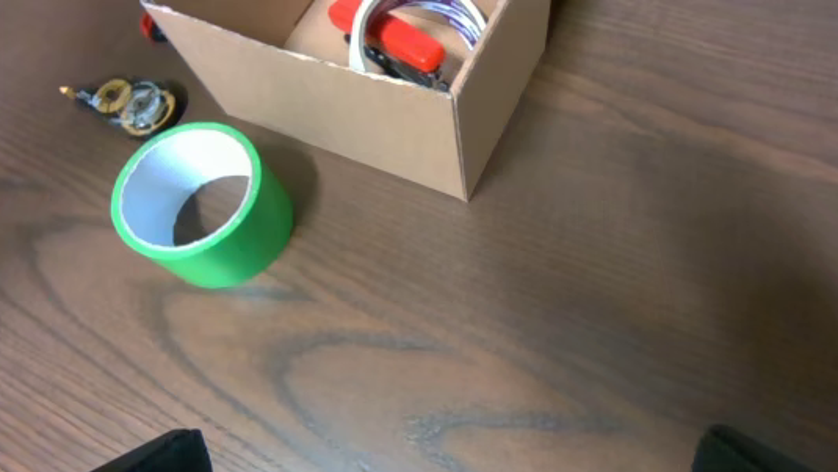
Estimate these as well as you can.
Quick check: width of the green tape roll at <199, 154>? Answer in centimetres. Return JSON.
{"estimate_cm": 9.9}
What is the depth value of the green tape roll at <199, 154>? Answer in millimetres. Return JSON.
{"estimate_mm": 319}
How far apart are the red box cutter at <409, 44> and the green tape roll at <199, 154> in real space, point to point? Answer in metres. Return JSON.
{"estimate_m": 0.149}
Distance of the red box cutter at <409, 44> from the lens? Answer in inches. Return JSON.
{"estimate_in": 12.5}
